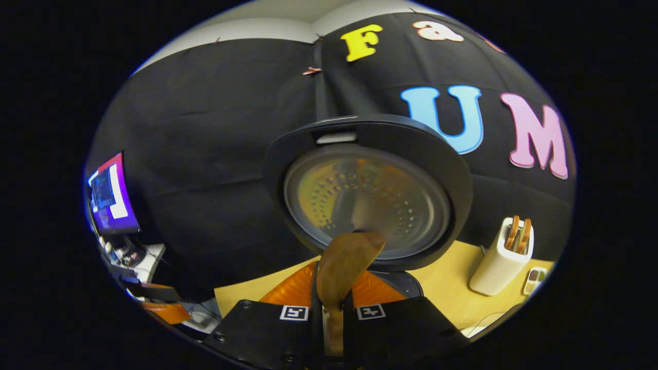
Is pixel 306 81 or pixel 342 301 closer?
pixel 342 301

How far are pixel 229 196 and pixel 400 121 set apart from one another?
0.925 metres

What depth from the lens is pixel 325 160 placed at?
5.68 inches

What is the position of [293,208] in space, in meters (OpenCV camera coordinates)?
(-0.052, 0.030, 0.225)

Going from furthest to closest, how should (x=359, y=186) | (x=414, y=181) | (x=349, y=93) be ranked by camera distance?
(x=349, y=93) → (x=359, y=186) → (x=414, y=181)

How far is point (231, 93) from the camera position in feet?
2.216

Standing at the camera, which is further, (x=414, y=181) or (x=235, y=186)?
(x=235, y=186)

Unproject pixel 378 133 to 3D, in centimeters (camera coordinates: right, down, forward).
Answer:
(3.3, -4.3, 10.5)

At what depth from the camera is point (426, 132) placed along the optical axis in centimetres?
9.0

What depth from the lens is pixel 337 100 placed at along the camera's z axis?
776mm

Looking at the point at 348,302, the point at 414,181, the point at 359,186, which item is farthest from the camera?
the point at 359,186

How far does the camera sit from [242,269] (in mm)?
834

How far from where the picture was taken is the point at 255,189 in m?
0.906

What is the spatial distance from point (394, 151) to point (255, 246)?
3.468ft

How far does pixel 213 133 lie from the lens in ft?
2.191

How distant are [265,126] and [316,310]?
3.412ft

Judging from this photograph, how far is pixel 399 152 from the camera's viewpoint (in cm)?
10.9

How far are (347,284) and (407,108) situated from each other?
2.432 ft

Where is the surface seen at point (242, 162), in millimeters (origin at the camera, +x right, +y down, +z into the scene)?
(-496, -170, 827)

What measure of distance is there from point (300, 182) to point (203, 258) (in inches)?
37.77

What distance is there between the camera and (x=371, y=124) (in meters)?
0.102

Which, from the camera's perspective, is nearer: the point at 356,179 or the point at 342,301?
the point at 342,301

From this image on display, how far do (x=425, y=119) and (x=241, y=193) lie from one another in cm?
100.9
